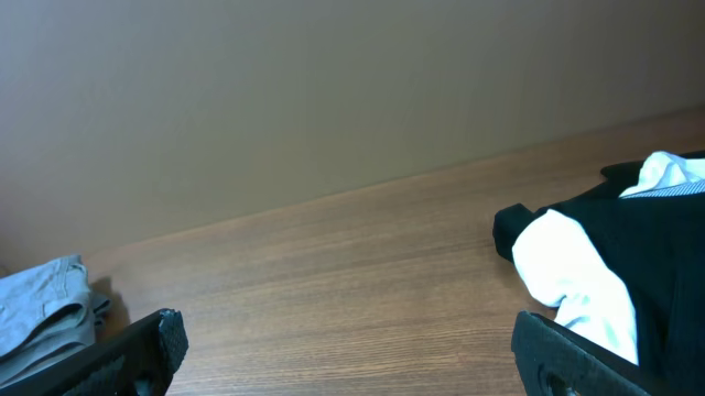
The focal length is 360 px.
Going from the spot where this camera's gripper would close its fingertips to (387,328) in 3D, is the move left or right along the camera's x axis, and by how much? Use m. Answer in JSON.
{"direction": "right", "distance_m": 0.036}

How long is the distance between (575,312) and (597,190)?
22.2cm

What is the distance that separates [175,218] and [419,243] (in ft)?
1.722

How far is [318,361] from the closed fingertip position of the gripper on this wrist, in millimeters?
262

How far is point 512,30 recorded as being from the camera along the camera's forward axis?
19.40 inches

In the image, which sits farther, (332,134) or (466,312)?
(332,134)

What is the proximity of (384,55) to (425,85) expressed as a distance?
0.250 feet

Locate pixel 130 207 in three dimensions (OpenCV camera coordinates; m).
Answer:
(-0.447, 0.022, 0.725)

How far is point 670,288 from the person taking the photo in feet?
0.891

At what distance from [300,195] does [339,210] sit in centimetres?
10.8

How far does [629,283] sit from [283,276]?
14.37 inches

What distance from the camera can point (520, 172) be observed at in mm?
517

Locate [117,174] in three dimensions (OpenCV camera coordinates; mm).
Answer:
(-450, -43, 687)

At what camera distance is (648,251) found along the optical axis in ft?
0.989

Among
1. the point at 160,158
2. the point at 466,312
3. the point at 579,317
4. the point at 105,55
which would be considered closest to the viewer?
the point at 579,317

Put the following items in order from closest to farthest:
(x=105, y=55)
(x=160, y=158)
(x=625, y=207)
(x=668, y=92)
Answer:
(x=625, y=207), (x=668, y=92), (x=105, y=55), (x=160, y=158)

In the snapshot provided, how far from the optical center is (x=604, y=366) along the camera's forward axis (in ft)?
0.210

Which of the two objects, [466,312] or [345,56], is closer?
[466,312]

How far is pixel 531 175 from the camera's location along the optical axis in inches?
19.62

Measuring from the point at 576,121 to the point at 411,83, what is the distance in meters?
0.261

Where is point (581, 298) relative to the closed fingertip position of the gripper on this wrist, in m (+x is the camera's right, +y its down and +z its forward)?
(0.174, 0.042, 0.170)

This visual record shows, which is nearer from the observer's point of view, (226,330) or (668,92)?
(226,330)

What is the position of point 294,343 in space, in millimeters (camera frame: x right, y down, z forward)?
(-55, 148, 357)

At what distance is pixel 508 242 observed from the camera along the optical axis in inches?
14.07

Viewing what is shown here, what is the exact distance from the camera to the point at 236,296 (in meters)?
0.464

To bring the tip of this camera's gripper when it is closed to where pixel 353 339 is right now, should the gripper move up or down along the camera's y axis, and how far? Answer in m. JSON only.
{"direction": "down", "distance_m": 0.101}

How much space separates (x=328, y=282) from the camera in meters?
0.432
